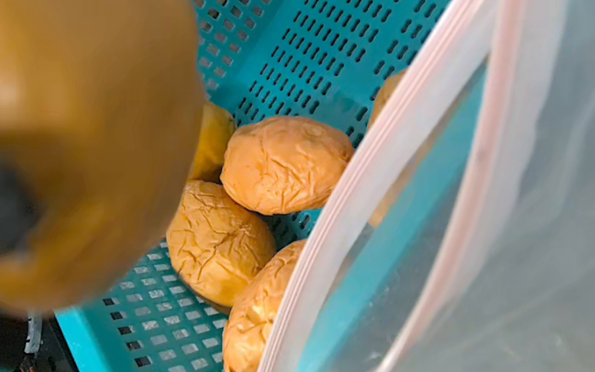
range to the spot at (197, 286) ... 28.3 centimeters
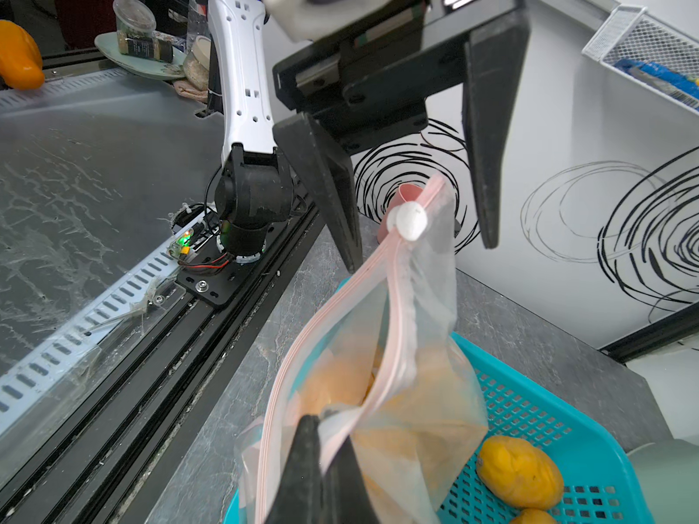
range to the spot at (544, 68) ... 47.6 centimeters
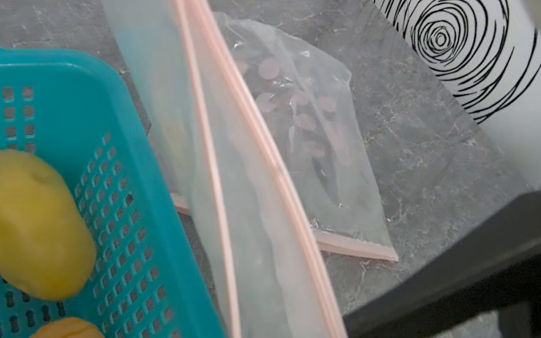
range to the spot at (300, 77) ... 50.4 centimeters
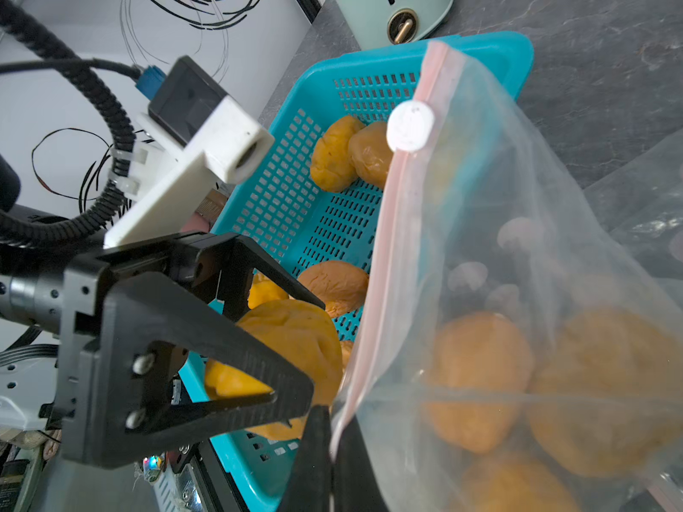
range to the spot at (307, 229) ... 40.4 centimeters
